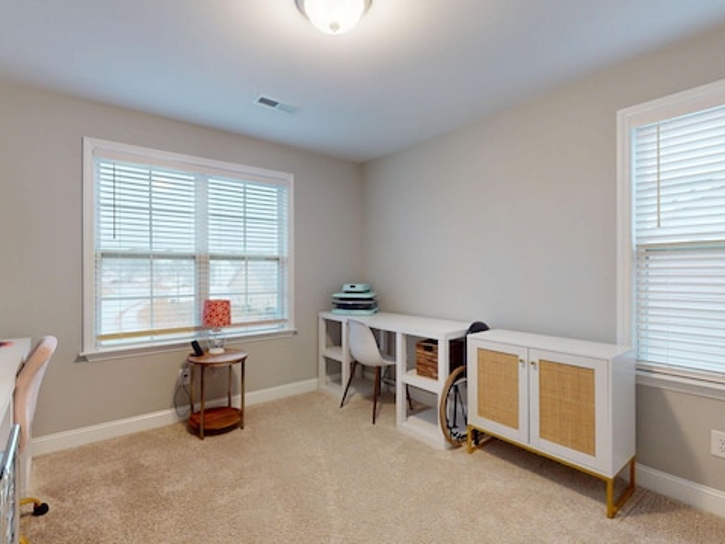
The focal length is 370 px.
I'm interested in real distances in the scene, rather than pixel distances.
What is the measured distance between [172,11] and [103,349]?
2223 mm

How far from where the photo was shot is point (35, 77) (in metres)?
2.12

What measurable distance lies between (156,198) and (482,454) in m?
3.03

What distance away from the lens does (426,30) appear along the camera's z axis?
6.13ft

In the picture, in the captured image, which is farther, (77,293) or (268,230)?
(268,230)

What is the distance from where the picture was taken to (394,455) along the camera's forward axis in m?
2.47

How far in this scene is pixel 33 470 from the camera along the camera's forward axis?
6.80ft

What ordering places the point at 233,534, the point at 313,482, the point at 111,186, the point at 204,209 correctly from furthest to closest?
the point at 204,209 > the point at 111,186 > the point at 313,482 > the point at 233,534

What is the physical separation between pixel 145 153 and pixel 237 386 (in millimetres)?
2075

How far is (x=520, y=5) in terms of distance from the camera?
172 centimetres

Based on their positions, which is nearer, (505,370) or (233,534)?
(233,534)

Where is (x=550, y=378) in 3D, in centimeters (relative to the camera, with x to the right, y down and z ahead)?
(104, 60, 216)

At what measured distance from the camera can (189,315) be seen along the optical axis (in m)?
2.94

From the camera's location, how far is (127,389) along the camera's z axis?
261 centimetres

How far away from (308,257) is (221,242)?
89 centimetres

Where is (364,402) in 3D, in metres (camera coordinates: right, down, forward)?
(0.00, 1.21, 3.39)

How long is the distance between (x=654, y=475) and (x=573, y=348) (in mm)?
826

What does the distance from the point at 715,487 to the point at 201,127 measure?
13.1 feet

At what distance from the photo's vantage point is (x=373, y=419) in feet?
9.85

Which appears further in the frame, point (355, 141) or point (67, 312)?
point (355, 141)

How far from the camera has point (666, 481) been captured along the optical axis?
214cm

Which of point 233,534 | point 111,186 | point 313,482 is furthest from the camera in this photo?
point 111,186

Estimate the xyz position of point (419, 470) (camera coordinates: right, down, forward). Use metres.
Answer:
(0.33, 1.23, 2.29)
